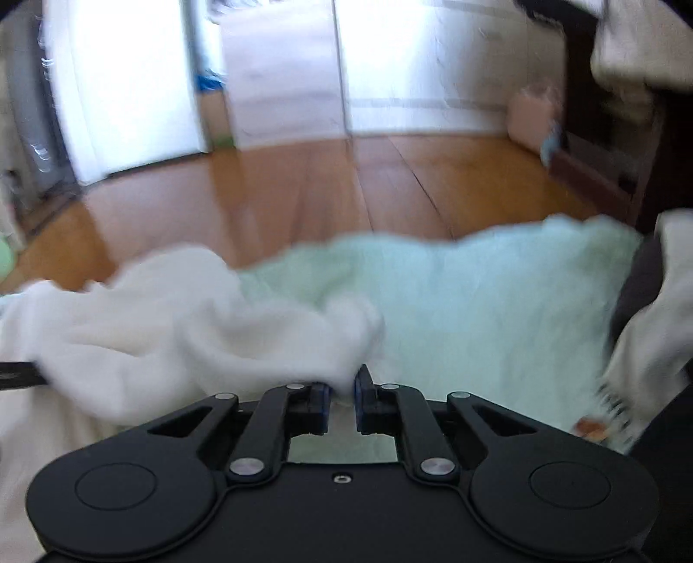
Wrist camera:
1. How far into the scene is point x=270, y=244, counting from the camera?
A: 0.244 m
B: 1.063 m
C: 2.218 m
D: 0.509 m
D
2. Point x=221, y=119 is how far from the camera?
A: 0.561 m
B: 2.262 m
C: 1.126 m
C
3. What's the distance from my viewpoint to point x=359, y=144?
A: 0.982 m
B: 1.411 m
A
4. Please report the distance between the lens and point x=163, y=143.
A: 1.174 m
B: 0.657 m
A
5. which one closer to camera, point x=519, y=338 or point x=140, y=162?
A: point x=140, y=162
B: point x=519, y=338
B
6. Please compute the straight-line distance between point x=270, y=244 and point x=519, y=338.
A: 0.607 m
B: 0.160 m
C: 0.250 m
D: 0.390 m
D
